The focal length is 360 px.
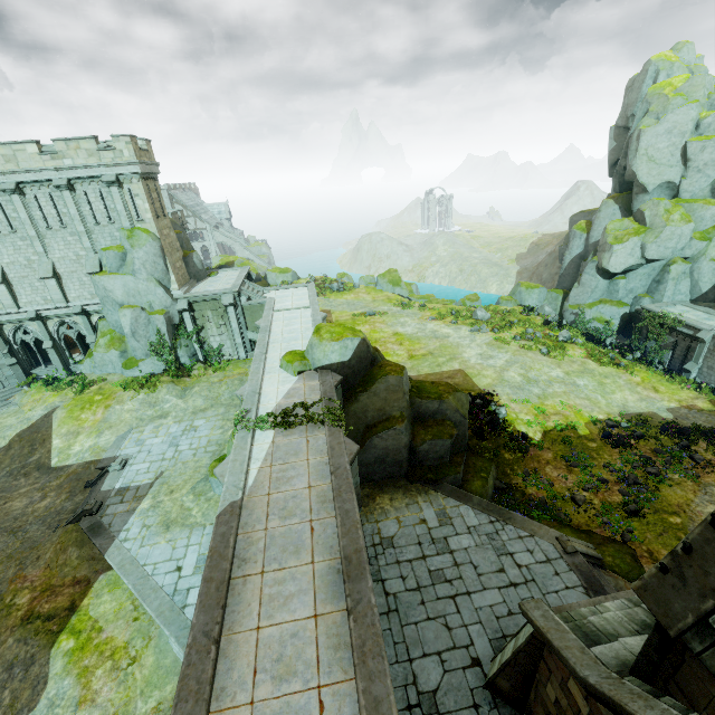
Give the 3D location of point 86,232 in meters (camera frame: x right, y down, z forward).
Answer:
(-19.47, -8.95, 25.69)

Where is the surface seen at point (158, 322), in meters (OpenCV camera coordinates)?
(-14.98, -2.64, 26.86)

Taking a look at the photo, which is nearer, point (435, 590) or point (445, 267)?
point (435, 590)

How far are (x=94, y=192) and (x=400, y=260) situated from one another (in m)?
61.2

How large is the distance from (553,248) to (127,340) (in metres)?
63.3

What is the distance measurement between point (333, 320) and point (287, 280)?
43.3 feet

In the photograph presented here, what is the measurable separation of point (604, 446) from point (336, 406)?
1610 centimetres

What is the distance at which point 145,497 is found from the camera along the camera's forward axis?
1811 cm

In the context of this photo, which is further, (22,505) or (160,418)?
(160,418)

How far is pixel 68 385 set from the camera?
1106 inches

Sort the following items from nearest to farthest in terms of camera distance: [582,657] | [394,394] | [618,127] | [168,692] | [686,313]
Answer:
1. [582,657]
2. [168,692]
3. [394,394]
4. [686,313]
5. [618,127]

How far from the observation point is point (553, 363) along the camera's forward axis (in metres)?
27.0

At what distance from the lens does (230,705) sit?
692 centimetres

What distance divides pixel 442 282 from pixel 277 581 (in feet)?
224

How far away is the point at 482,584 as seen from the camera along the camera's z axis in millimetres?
13156

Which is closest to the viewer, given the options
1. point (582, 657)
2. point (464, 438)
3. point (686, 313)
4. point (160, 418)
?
point (582, 657)

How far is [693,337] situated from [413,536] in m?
25.4

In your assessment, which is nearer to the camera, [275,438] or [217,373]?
[275,438]

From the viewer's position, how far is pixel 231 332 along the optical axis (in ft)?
98.3

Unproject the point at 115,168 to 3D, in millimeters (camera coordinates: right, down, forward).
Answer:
(-16407, -12845, 24250)

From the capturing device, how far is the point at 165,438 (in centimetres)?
2231

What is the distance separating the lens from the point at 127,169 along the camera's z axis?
24375 millimetres

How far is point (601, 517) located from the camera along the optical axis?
16328 mm
